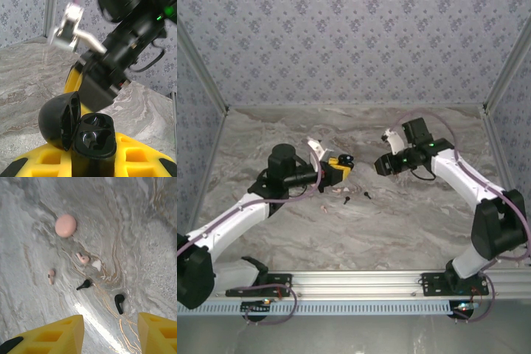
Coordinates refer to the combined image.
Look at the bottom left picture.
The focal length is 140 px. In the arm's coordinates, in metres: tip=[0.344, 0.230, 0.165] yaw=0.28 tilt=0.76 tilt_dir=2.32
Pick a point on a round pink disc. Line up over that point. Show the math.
Round pink disc: at (65, 225)
Spot straight below the gripper: (147, 306)
Gap right in the picture: about -0.148 m
Gap up in the picture: about 0.161 m
Picture right, in the arm's axes = (cos(yaw), sin(yaw)) = (cos(0.28), sin(0.28)) = (0.961, 0.276)
Picture up, in the arm's axes = (-sin(yaw), cos(yaw)) = (-0.276, 0.961)
Move = gap right * picture right + gap up * picture up = -0.148 * (0.961, 0.276) + 0.161 * (-0.276, 0.961) = (-0.187, 0.114) m
Goal = tip + move = (0.344, 0.230) + (-0.187, 0.114) = (0.157, 0.344) m
Distance to move = sqrt((-0.187)^2 + 0.114^2) = 0.219 m
Already lined up (within 0.02 m)? 0.219 >= 0.02, so no
